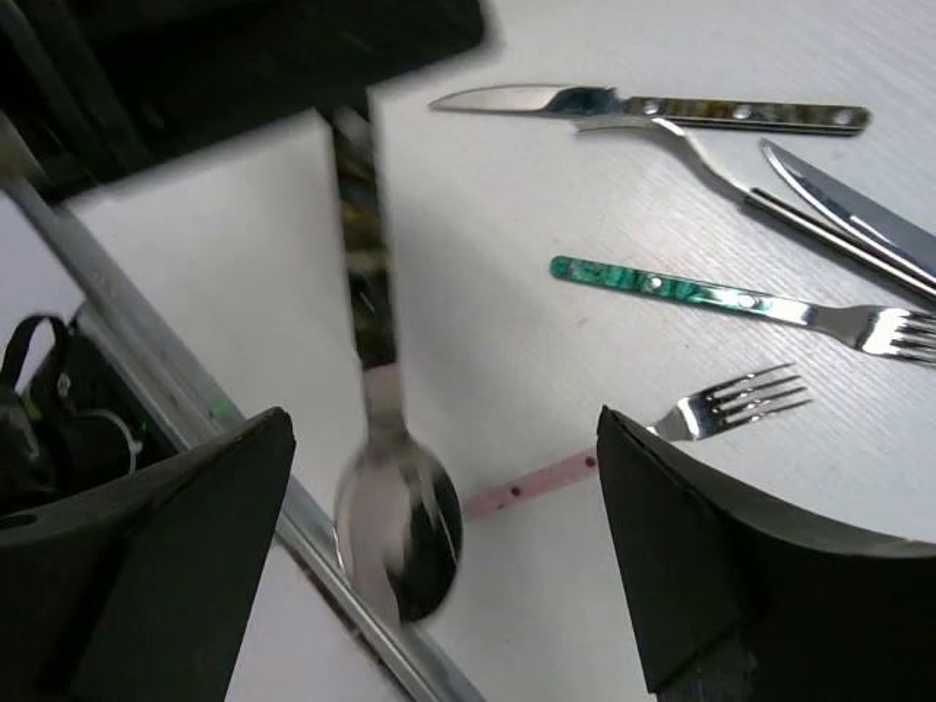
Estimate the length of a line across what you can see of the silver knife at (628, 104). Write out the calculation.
True size ≈ 22.2 cm
Opposite edges: (453, 94), (869, 120)
Size in pixels = √((869 − 453)² + (120 − 94)²) = 417 px
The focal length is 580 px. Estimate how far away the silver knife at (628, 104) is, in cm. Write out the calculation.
Depth = focal length × true size / size in pixels = 580 × 22.2 / 417 = 30.9 cm
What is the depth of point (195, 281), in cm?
41.2
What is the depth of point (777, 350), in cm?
29.3
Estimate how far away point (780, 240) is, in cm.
29.3
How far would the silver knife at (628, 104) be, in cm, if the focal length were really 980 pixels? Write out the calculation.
Depth = focal length × true size / size in pixels = 980 × 22.2 / 417 = 52.2 cm
